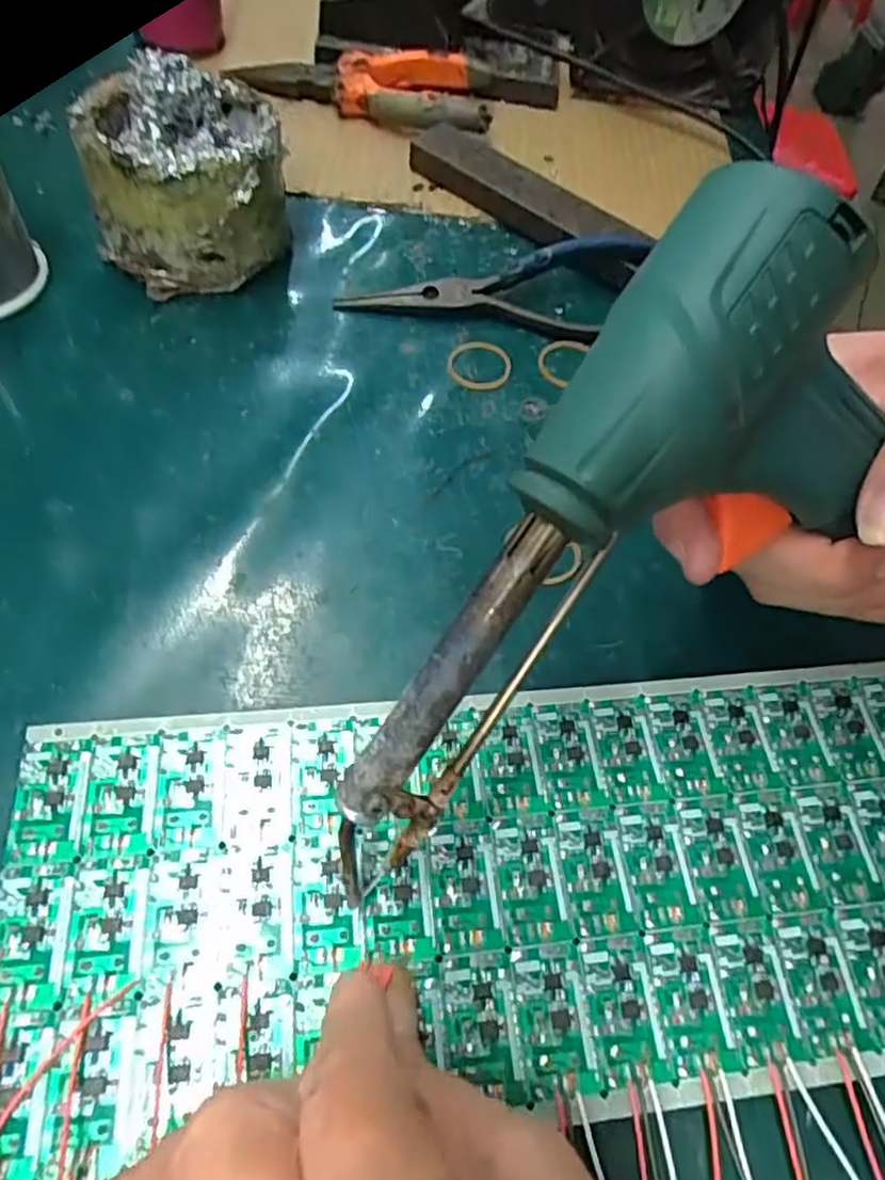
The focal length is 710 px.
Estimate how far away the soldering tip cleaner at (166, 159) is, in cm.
32.3
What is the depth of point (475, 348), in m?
0.328
